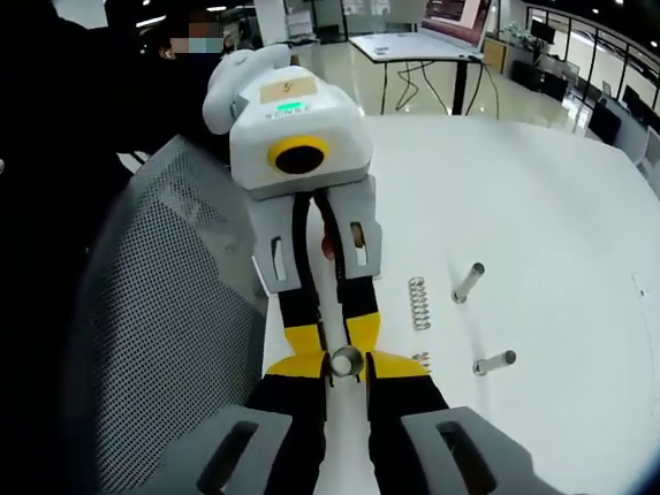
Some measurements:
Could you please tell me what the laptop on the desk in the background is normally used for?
It is normally used for computing tasks such as working with documents, software or the internet.

Kindly provide the distance between the point at (x=498, y=103) and the loose spring near (x=418, y=303).
My estimate is 317.2 cm.

Out of the point at (x=279, y=319) and the point at (x=498, y=103), which one is the farther away?
Farther: the point at (x=498, y=103)

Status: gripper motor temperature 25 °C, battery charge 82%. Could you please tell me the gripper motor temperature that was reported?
25 °C

Report the depth value at the point at (x=531, y=152).
The depth is 34.7 cm.

Please report the distance between the lens and the loose spring near (x=418, y=303).
The loose spring near (x=418, y=303) sits about 22.7 cm away.

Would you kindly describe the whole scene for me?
Gripper jaws with yellow and black tips meet around a small metal cylinder above a white table, with another white and grey device facing the camera. Coiled metal parts and two slim metal pins are on the table. Behind it is a bright office with desks, screens and large windows.

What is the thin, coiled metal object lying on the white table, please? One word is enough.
Spring

